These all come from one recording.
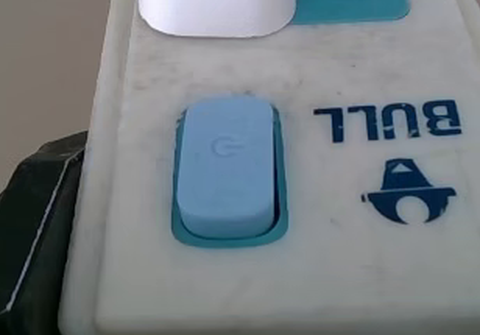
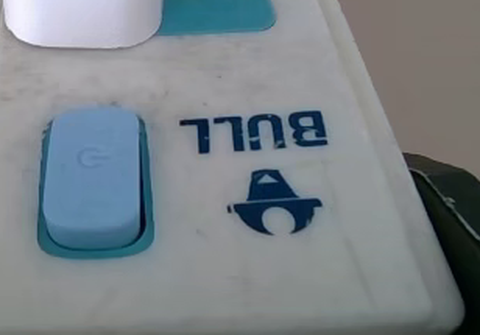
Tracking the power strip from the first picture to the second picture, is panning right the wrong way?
yes
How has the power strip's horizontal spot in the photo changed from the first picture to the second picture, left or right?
left
